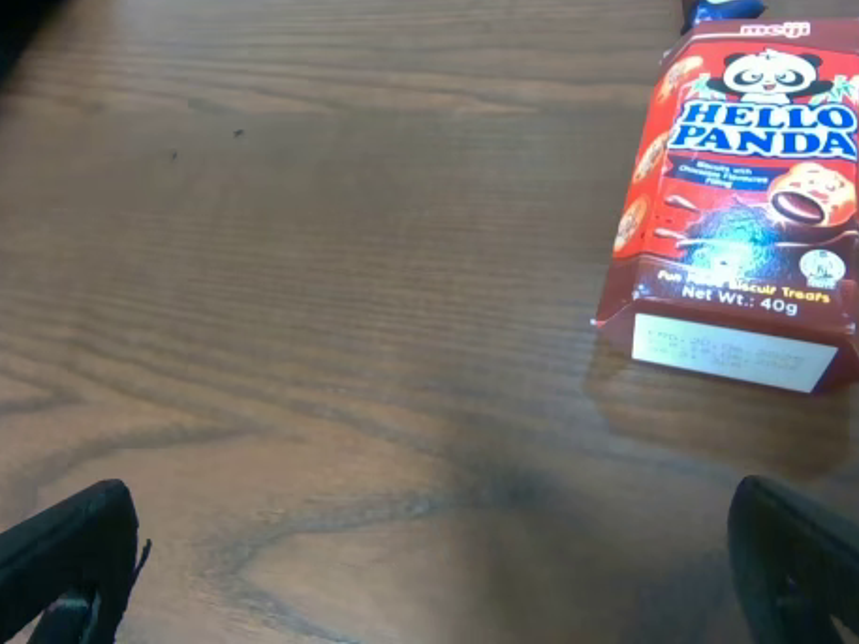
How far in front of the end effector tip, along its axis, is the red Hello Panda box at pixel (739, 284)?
8.9 cm

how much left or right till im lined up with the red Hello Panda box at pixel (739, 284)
Right 9.0 cm

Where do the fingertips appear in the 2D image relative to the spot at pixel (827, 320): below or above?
Below

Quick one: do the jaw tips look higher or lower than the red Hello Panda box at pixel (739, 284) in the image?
Lower

